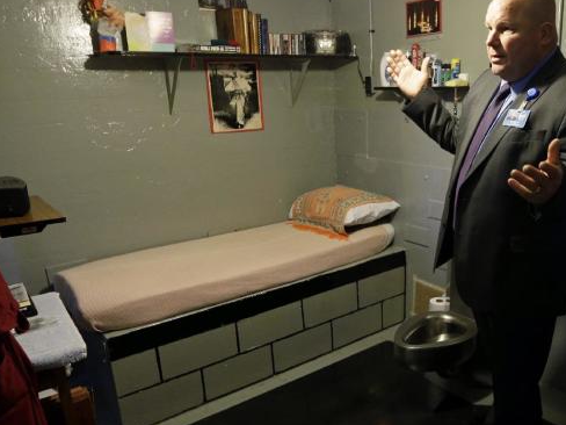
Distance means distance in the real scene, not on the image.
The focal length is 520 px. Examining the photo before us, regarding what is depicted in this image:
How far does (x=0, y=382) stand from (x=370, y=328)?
221 cm

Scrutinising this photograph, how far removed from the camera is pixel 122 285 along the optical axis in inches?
104

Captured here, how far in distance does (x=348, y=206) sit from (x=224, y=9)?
1.38 metres

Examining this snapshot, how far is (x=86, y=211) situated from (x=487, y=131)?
2213mm

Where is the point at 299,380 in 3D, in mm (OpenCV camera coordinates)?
(101, 918, 2807)

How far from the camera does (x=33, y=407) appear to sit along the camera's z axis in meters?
1.57

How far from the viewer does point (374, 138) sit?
347 centimetres

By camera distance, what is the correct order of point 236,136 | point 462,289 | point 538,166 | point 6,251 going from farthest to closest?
point 236,136
point 6,251
point 462,289
point 538,166

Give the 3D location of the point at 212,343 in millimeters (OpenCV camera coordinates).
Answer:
(-336, 657, 2652)

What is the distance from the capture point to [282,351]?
2.89 meters

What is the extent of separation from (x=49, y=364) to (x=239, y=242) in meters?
1.59

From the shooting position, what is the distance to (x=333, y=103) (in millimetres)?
3785

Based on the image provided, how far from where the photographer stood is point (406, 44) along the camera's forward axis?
3097mm

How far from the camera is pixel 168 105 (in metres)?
3.24

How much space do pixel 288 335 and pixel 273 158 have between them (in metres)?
1.28

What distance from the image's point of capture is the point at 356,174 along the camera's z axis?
3686 mm

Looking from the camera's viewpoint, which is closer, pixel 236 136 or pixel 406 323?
pixel 406 323

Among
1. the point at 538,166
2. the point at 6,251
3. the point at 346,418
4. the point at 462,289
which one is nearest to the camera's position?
the point at 538,166

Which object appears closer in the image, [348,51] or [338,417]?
[338,417]

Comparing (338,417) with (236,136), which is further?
(236,136)

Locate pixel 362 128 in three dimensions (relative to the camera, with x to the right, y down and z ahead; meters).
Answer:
(0.56, -0.57, 3.56)

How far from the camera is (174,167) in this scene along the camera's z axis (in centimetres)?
329

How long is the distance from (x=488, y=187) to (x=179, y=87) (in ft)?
7.02
